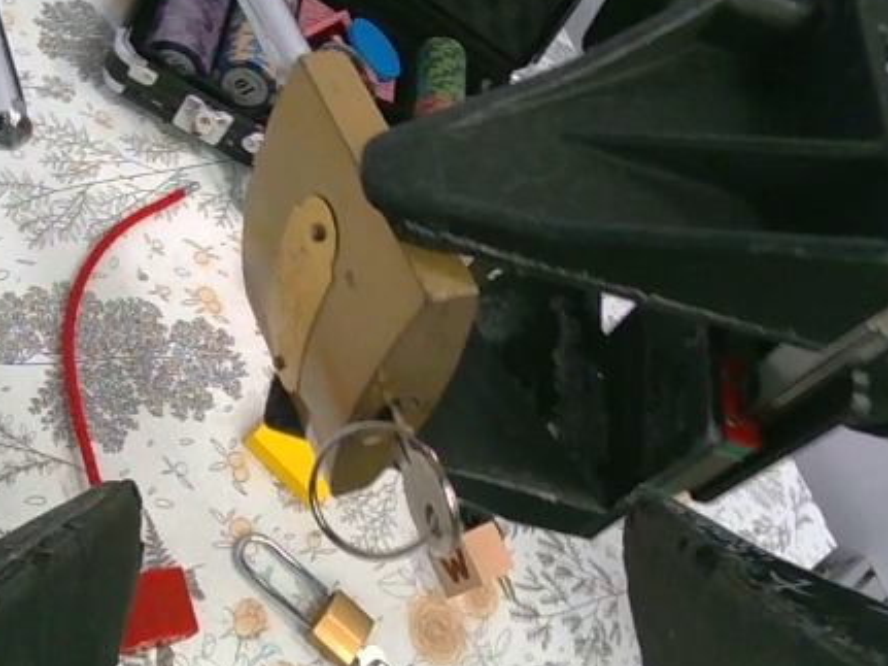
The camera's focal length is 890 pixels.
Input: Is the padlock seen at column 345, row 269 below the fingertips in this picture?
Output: no
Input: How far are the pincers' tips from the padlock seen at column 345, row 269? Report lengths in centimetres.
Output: approx 3.9cm
